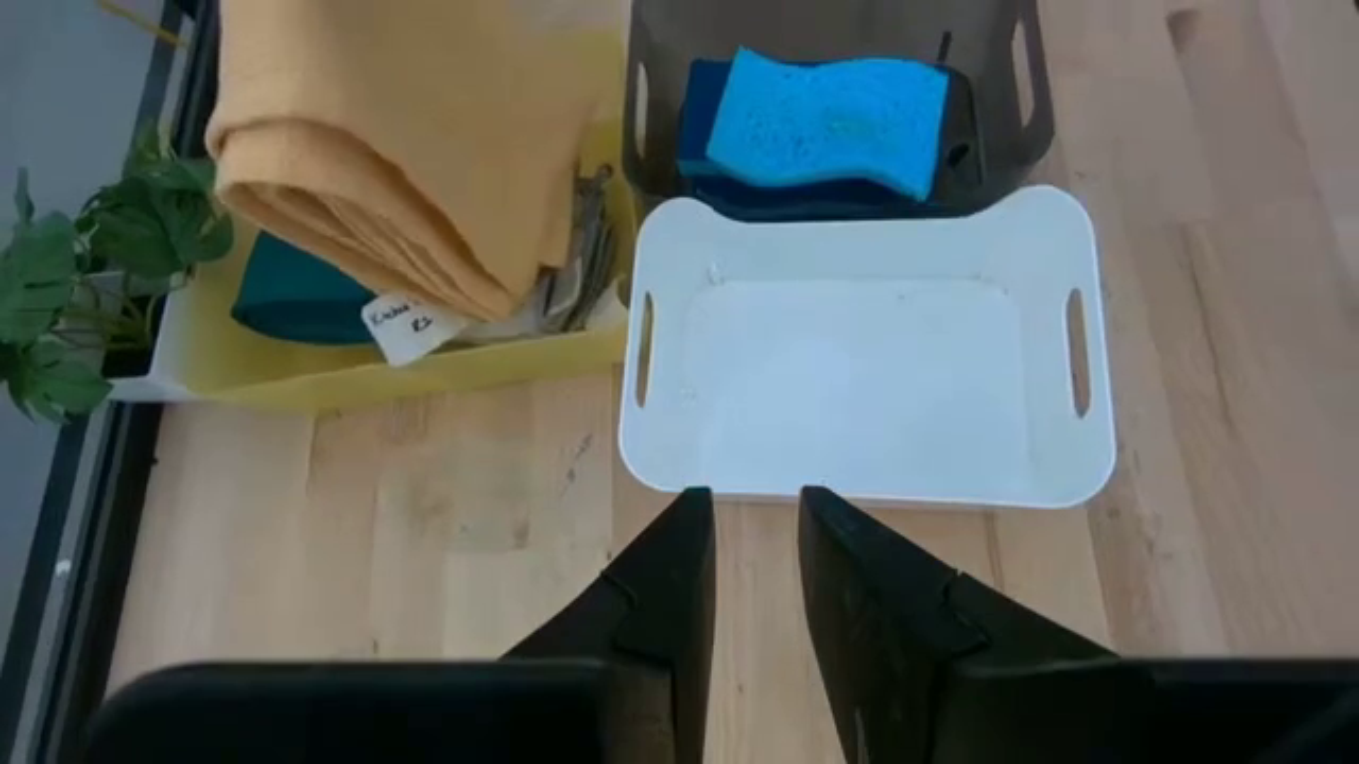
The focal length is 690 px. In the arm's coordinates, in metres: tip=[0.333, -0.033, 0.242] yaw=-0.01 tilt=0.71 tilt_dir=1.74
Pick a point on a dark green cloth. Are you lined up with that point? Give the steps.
Dark green cloth: at (300, 300)
Where the gripper would land if lowered straight down: (783, 593)
Offset right in the picture: about -0.233 m
Offset up in the picture: about 0.140 m
Picture right, in the arm's axes = (cos(yaw), sin(yaw)) = (cos(-0.01), sin(-0.01)) = (1.000, -0.010)
Picture up, in the arm's axes = (-sin(yaw), cos(yaw)) = (0.010, 1.000)
Move = offset right * picture right + offset up * picture up = -0.233 * (1.000, -0.010) + 0.140 * (0.010, 1.000) = (-0.232, 0.142) m
Target = tip + move = (0.333, -0.033) + (-0.232, 0.142) = (0.101, 0.109) m
Distance to move = sqrt((-0.232)^2 + 0.142^2) = 0.272 m
Lined up (within 0.02 m)? 0.272 >= 0.02, so no
